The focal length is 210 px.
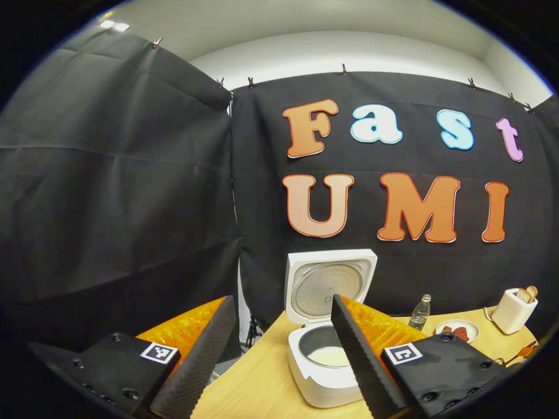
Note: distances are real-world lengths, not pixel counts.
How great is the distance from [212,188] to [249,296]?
2.374 feet

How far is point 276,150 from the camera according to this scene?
1.051 meters

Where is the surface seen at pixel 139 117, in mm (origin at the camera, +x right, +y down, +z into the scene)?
(-518, -388, 561)

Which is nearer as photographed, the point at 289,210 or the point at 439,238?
the point at 439,238

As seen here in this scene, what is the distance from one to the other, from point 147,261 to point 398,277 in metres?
0.973

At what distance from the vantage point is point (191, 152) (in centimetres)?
83.8

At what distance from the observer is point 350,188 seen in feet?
2.832

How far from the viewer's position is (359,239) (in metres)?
0.831

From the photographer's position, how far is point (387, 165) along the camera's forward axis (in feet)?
2.584

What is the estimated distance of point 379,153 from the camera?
31.70 inches

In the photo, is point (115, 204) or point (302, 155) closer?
point (115, 204)

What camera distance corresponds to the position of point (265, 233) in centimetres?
109.0

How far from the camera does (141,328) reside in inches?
19.14

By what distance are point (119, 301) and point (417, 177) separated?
1219mm

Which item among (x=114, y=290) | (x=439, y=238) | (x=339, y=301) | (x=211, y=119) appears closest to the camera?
(x=339, y=301)

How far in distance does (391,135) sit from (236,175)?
829mm

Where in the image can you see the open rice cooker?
(320, 361)

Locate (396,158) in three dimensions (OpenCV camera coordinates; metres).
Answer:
(0.505, -0.254, 0.769)
